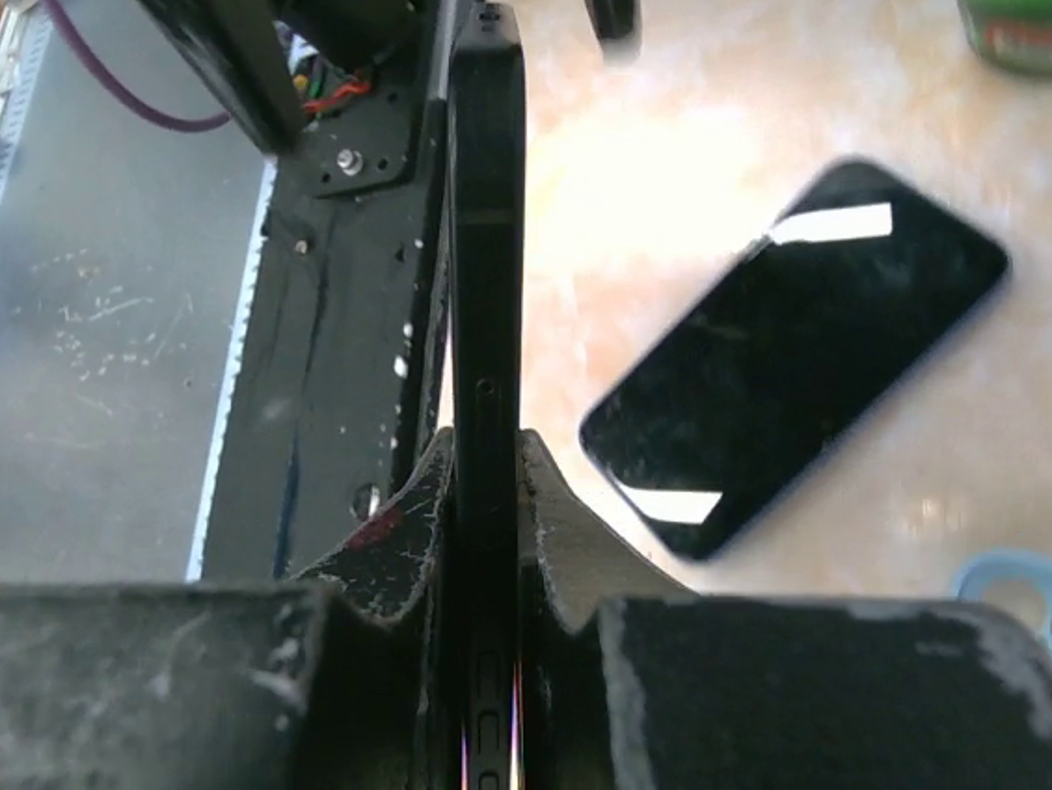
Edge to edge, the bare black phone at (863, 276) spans 6.8 cm.
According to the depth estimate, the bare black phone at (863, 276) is 24.6 cm from the camera.
